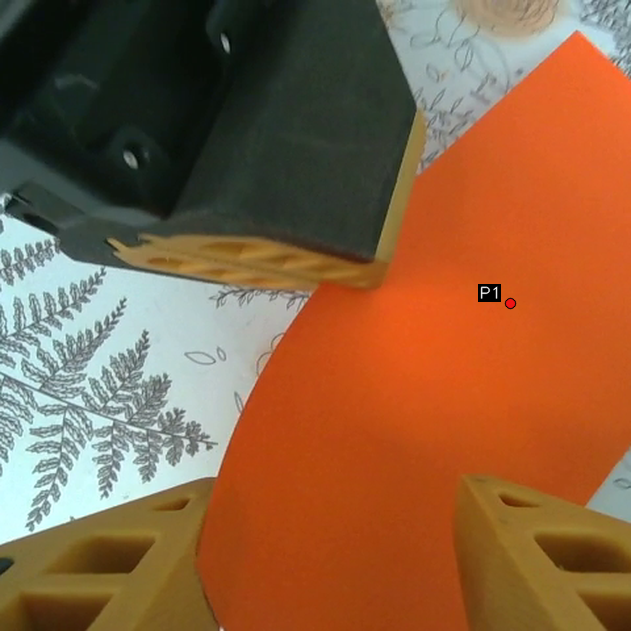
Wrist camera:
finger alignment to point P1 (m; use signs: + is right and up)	(+0.047, +0.011)
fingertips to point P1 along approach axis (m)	0.063
